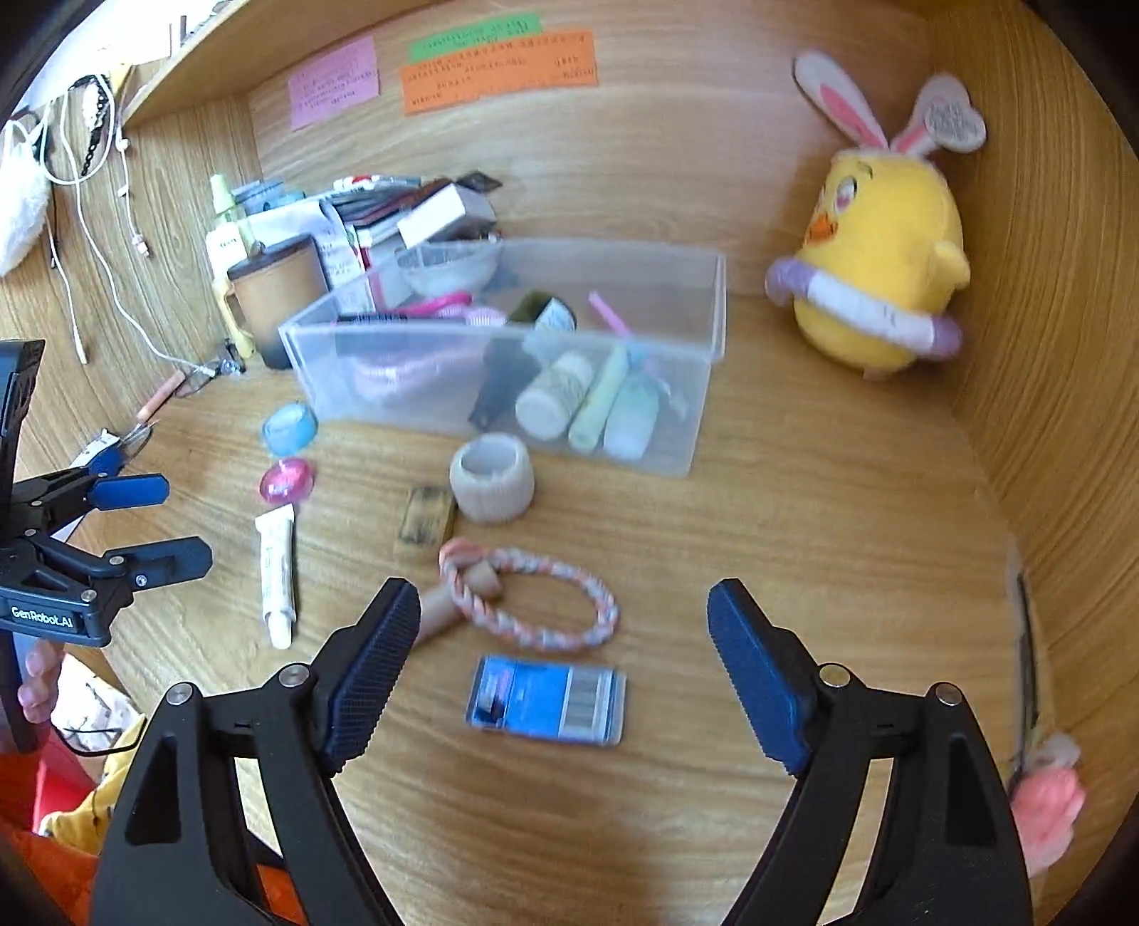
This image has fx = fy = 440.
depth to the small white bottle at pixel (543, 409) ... 0.22 meters.
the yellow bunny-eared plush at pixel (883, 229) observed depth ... 0.19 meters.
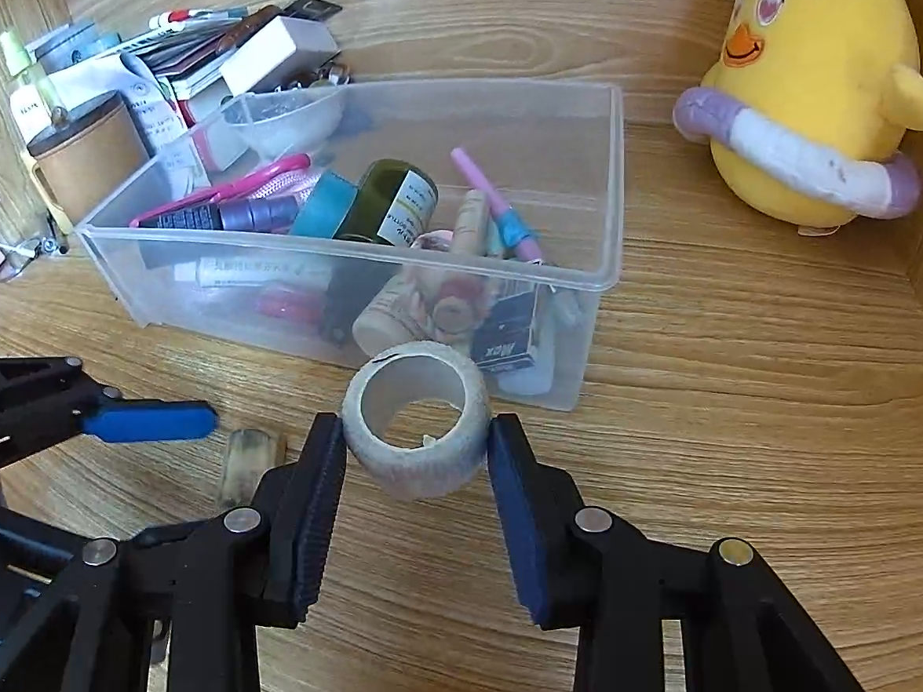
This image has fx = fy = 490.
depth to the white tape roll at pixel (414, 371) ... 0.13 meters.
